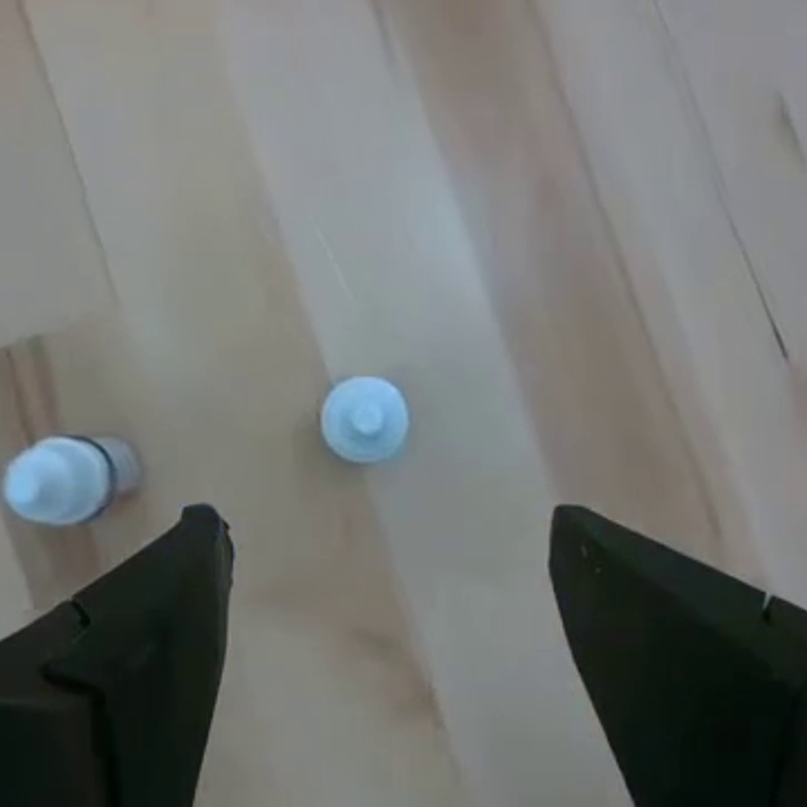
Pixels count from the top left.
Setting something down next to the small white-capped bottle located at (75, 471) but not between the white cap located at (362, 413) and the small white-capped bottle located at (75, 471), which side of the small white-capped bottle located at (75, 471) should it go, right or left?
Left
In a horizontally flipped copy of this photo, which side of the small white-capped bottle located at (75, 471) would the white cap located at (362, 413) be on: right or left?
Left
